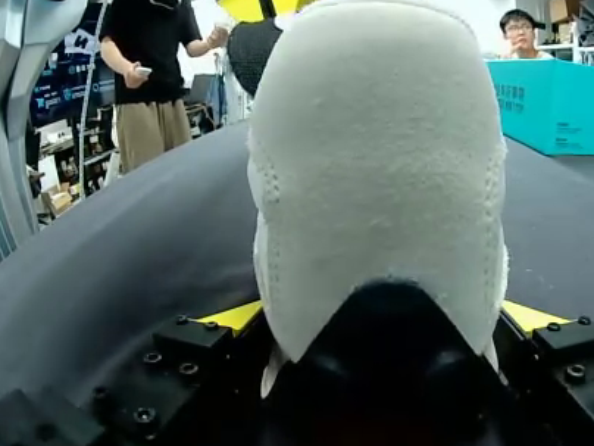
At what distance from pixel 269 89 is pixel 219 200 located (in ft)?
0.782

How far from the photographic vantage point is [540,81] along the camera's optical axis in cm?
29.6

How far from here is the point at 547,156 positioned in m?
0.306

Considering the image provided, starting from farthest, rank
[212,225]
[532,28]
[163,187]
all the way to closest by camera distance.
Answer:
[532,28] > [163,187] > [212,225]

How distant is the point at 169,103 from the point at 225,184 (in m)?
1.259

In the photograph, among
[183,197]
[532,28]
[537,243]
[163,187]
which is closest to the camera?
[537,243]

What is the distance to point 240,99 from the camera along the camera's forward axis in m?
2.110

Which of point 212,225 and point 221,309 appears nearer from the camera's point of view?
point 221,309

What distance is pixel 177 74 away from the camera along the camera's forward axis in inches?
50.80

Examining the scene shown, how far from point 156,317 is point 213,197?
171 millimetres

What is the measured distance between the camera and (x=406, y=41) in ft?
0.190

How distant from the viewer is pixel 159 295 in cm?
17.1

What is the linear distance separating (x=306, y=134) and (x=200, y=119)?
2332 millimetres

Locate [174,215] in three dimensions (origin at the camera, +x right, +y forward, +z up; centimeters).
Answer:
(-11.8, 27.9, 0.4)

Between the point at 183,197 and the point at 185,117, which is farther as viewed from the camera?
the point at 185,117

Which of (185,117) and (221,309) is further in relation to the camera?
(185,117)

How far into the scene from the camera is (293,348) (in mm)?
86

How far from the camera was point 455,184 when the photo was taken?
0.202 ft

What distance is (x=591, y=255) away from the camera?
12.6cm

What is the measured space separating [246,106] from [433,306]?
2.356 meters

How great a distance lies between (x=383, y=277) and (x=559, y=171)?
34.1cm

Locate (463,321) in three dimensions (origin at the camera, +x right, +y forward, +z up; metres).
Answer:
(0.041, 0.068, -0.027)

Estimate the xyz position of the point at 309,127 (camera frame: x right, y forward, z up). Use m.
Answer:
(0.002, 0.067, 0.021)
